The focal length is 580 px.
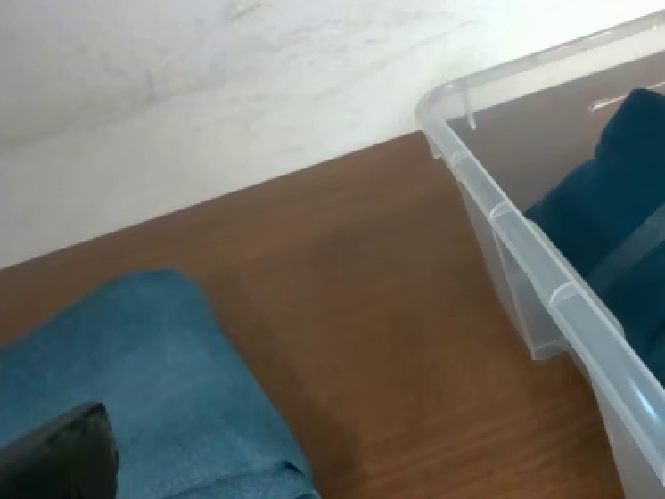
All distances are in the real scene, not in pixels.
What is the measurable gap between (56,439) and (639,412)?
113 millimetres

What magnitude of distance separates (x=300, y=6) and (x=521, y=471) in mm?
457

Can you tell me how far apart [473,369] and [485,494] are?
75 millimetres

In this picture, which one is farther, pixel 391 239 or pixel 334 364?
pixel 391 239

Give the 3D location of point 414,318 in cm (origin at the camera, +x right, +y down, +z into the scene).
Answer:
(5.4, 4.4, 37.1)

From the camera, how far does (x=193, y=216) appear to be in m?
0.62

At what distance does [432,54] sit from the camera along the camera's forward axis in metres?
0.58

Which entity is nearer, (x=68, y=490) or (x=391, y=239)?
(x=68, y=490)

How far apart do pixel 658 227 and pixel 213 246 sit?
397 mm

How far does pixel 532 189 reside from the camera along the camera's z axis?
0.33 metres

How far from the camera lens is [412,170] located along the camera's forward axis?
539 millimetres

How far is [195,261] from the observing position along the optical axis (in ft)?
1.77

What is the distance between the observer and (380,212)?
1.632 feet

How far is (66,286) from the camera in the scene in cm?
58.6

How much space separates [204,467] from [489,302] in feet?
0.62

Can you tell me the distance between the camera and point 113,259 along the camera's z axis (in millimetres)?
601

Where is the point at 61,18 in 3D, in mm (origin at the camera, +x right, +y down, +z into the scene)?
(-245, -211, 549)

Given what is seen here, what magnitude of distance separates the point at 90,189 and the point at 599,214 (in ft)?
1.74

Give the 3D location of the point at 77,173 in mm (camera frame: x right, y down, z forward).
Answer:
(-259, -79, 626)

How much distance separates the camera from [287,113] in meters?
0.60

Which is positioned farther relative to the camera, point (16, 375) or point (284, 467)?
point (16, 375)

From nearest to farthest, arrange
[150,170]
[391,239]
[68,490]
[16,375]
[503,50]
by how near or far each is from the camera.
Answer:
[68,490], [16,375], [391,239], [503,50], [150,170]

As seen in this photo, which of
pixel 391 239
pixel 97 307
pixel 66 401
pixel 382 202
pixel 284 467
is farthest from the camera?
pixel 382 202
